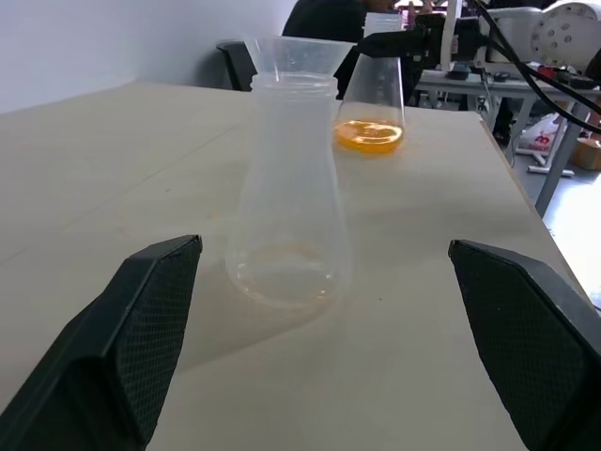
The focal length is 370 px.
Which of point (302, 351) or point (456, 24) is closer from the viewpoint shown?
point (302, 351)

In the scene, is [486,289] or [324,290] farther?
[324,290]

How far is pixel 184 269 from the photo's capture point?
8.8cm

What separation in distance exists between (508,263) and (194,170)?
381mm

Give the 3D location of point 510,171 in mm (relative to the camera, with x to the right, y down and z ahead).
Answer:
(251, -66, 438)

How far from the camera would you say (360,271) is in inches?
9.84

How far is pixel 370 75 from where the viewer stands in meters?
0.40

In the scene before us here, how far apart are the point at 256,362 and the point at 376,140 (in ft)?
1.07

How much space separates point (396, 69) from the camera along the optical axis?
1.298ft

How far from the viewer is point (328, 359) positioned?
18.7cm

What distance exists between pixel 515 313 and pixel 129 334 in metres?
0.07

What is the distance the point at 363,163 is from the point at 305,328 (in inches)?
11.28

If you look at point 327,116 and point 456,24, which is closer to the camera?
point 327,116

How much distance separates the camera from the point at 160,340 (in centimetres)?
7.2

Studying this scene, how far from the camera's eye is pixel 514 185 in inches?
15.71

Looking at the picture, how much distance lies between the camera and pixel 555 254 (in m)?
0.29

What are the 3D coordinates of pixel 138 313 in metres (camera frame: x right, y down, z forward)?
(-0.028, 0.015, 0.064)

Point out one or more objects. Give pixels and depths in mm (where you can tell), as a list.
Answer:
- funnel (293, 56)
- orange liquid (371, 136): 439 mm
- flask (373, 99): 414 mm
